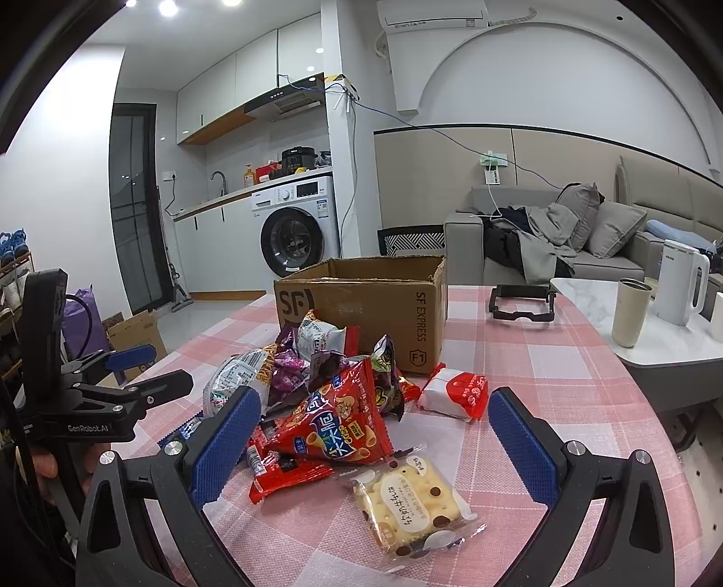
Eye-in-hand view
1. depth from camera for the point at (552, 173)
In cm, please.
188.1 centimeters from the camera.
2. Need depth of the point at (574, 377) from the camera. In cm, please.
28.2 centimeters, roughly.
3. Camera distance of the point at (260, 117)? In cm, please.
202.6 centimeters or so.
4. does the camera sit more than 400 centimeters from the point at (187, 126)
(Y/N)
N
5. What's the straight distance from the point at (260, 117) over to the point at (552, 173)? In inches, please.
It comes to 109.8 inches.
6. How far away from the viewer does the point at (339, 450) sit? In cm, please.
It's roughly 19.8 centimeters from the lens.
